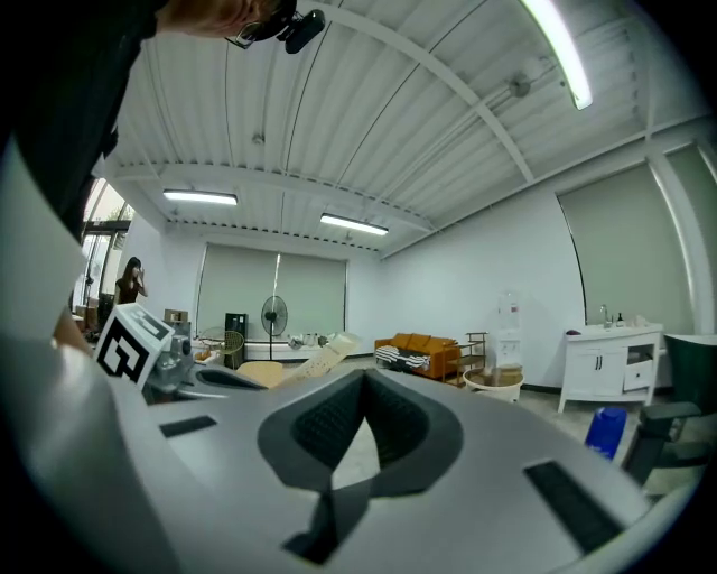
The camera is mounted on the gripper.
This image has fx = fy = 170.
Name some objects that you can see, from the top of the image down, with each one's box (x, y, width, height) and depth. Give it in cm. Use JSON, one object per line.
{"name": "black standing fan", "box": [261, 296, 27, 64], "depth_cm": 341.3}
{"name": "beige chair", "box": [282, 332, 79, 53], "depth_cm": 23.0}
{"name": "orange sofa", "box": [374, 333, 85, 46], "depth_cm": 300.1}
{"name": "striped blanket", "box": [374, 345, 56, 26], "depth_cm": 275.7}
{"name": "beige chair", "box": [236, 361, 47, 28], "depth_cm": 152.4}

